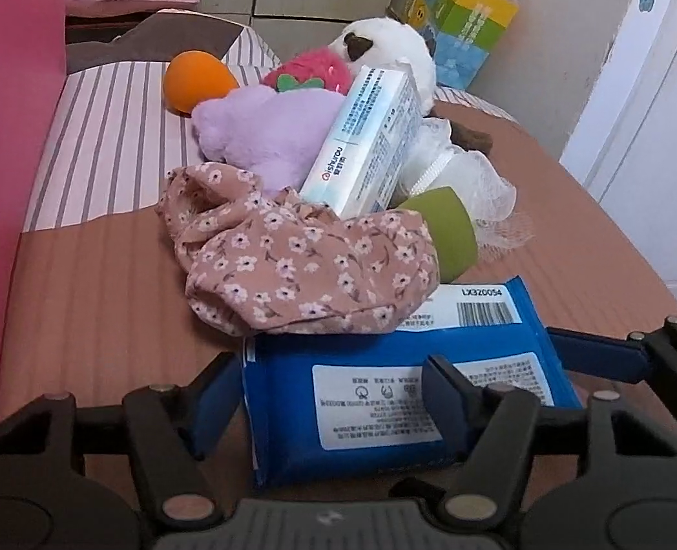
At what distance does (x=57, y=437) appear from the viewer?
73mm

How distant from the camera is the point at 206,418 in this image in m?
0.111

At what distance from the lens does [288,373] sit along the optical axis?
0.155m

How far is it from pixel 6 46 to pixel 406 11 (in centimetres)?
88.3

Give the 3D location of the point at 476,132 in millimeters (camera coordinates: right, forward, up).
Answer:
(106, 347, 108)

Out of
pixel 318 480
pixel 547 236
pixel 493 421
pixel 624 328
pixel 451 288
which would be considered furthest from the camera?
pixel 547 236

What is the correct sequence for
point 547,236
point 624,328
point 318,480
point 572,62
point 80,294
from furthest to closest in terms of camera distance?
point 572,62 > point 547,236 > point 624,328 > point 80,294 > point 318,480

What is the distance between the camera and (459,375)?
0.123 metres

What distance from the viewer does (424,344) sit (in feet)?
0.572

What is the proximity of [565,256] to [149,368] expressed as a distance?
24.4cm

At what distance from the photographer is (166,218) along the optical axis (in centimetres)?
17.0

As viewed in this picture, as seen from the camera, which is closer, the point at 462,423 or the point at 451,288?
the point at 462,423

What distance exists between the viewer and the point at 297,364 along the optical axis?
15.8 centimetres

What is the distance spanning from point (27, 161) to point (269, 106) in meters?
0.126

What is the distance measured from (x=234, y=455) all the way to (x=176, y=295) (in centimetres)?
7.0

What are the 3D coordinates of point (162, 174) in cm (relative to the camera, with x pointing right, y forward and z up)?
(-9.1, 23.4, 5.2)

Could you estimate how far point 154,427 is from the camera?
84 millimetres

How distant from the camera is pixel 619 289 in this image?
0.886 feet

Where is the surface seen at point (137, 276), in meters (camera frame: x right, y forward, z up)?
(-0.081, 0.183, -0.001)

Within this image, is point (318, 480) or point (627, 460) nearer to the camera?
point (627, 460)

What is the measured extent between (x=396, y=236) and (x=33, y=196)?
173 mm

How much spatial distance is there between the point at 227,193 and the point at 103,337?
0.227 feet

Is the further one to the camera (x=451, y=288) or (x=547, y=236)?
(x=547, y=236)
